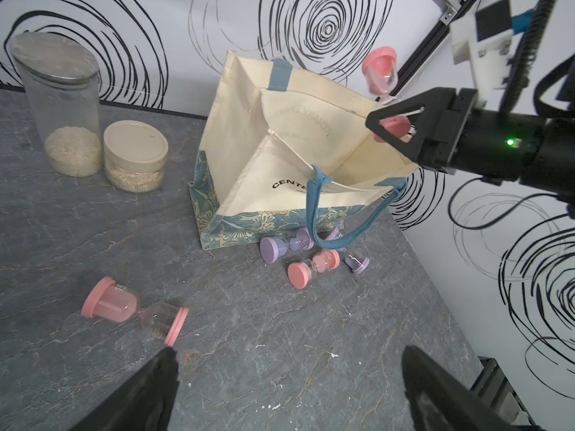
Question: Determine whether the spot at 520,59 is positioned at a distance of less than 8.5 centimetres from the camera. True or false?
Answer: false

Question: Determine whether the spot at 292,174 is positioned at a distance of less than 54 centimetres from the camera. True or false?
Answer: true

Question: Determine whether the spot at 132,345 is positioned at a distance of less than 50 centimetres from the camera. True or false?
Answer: true

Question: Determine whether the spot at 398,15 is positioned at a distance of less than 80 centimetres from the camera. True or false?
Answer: true

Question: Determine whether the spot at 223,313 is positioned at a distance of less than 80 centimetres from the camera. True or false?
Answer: true

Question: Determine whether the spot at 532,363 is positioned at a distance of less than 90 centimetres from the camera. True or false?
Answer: true

